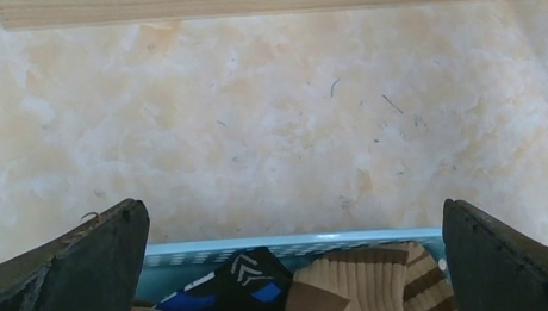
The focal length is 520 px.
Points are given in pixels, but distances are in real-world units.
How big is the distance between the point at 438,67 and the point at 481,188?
0.118 m

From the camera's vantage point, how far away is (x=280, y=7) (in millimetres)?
441

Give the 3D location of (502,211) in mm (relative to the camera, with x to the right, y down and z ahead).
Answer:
(203, 50, 449)

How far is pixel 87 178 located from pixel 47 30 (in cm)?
12.1

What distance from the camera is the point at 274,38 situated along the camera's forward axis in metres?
0.441

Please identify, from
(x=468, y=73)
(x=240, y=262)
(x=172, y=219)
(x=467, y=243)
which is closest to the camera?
(x=467, y=243)

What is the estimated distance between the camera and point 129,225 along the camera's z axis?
137 millimetres

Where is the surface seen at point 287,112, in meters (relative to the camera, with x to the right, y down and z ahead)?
(0.012, -0.036, 0.427)

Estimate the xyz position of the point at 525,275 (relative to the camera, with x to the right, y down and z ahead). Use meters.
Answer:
(0.047, 0.022, 0.094)

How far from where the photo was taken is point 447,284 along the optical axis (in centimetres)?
36.7

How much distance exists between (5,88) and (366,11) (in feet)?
1.007

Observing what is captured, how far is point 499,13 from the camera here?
19.92 inches

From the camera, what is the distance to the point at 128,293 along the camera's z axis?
0.446 ft

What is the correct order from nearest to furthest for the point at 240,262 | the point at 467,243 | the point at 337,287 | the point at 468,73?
the point at 467,243
the point at 240,262
the point at 337,287
the point at 468,73

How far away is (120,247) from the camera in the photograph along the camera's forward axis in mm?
130

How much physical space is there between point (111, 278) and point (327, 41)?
36.3 cm

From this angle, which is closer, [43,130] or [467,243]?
[467,243]

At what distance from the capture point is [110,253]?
0.400 feet

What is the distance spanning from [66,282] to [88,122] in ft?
1.014

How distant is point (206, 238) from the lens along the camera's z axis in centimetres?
38.7

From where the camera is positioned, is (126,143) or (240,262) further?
(126,143)

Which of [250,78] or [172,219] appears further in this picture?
[250,78]

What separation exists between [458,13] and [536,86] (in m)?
0.106
